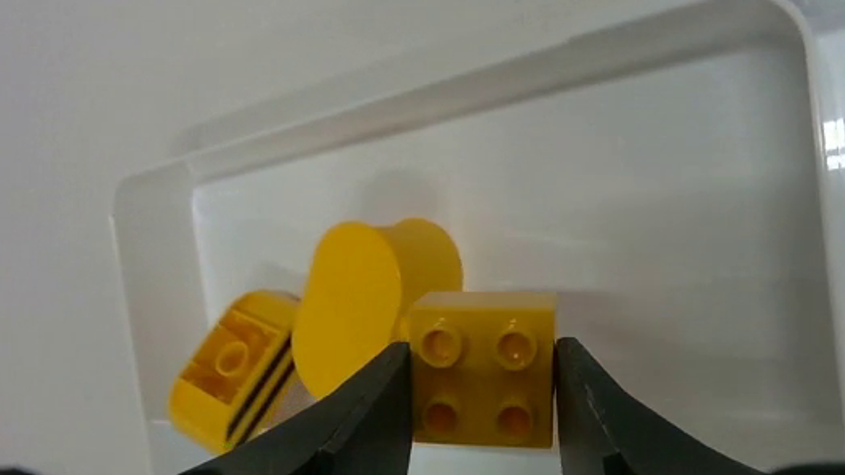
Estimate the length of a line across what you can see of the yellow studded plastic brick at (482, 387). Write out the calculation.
Physical span ≈ 3.4 cm
Opposite edges: (482, 292), (482, 445)
Span in pixels = 445 - 292 = 153 px
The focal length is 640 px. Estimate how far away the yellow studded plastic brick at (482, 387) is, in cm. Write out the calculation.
Depth = focal length × physical span / span in pixels = 640 × 3.4 / 153 = 14.2 cm
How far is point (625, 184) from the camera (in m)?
0.18
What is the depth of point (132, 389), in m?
0.33
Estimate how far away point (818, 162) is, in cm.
15.3
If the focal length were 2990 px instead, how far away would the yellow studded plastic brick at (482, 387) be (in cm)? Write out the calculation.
Depth = focal length × physical span / span in pixels = 2990 × 3.4 / 153 = 66.4 cm
